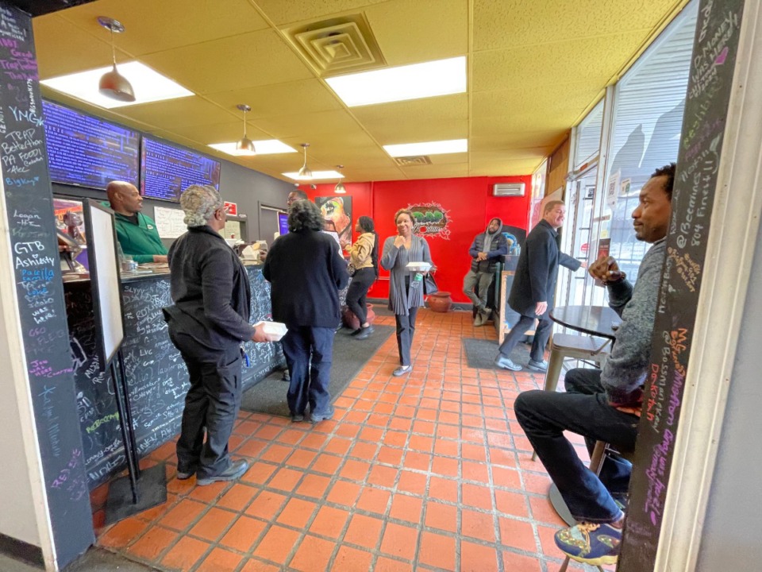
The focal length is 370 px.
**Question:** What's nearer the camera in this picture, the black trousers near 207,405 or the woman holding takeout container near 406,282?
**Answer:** The black trousers is nearer.

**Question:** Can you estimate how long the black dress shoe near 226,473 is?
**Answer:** 0.32m or so.

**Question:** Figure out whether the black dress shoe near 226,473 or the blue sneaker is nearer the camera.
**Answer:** The nearer one is the blue sneaker.

